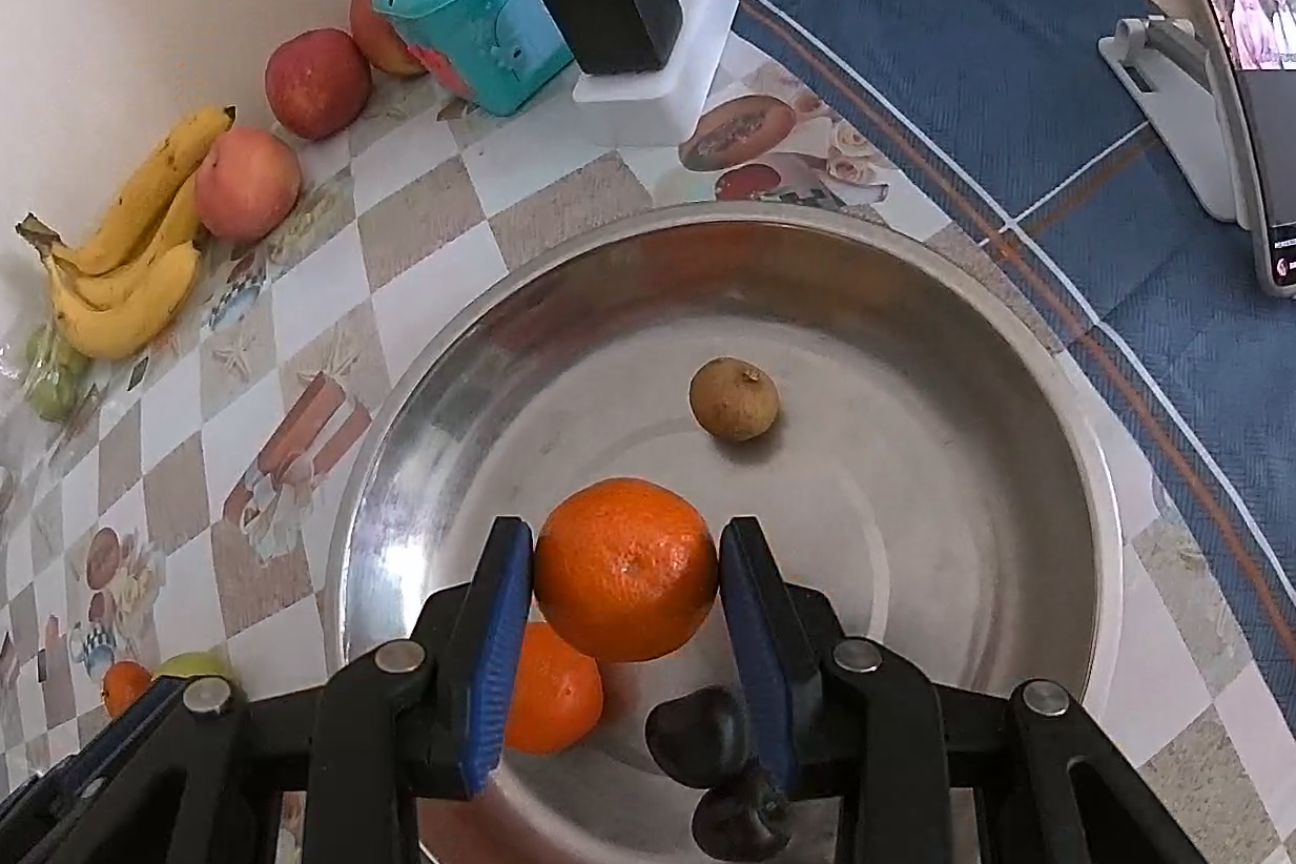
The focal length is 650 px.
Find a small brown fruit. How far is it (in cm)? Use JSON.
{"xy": [736, 399], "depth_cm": 18.3}
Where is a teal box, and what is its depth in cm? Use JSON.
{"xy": [461, 1], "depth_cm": 25.3}
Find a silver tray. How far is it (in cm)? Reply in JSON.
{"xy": [928, 475], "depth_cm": 17.4}
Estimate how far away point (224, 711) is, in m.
0.06
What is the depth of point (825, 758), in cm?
6.4
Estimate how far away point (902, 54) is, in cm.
24.6
